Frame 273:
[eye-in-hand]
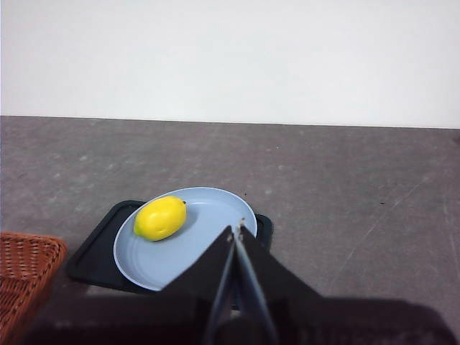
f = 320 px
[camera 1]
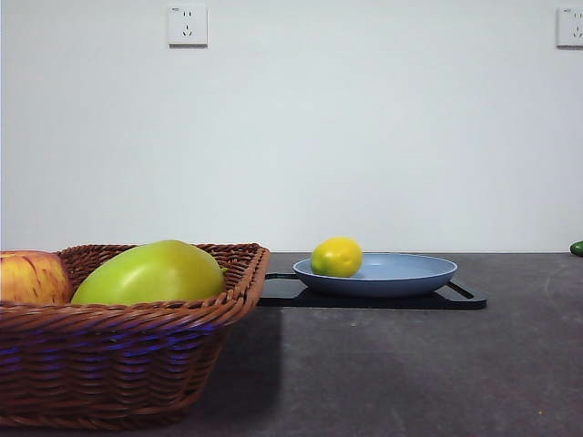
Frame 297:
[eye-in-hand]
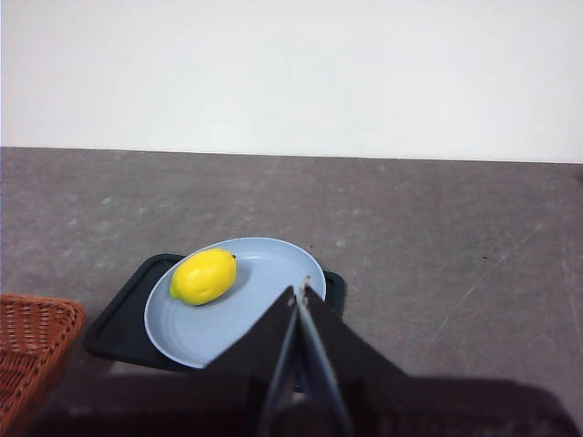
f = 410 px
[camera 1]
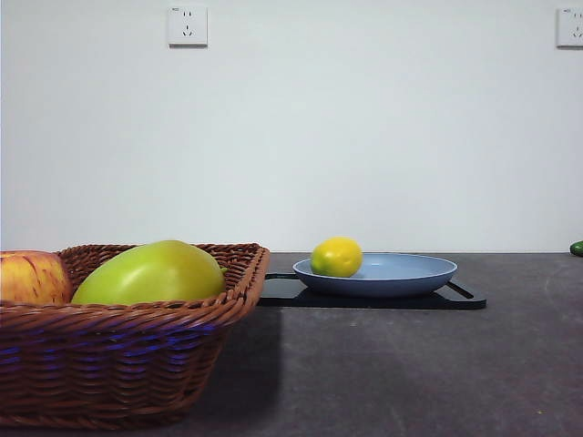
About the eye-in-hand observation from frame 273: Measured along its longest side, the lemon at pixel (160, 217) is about 7.9 cm.
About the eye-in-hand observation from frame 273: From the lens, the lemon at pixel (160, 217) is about 44.8 cm away.
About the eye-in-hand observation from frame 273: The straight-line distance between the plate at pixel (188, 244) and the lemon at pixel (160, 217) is 5.7 cm.
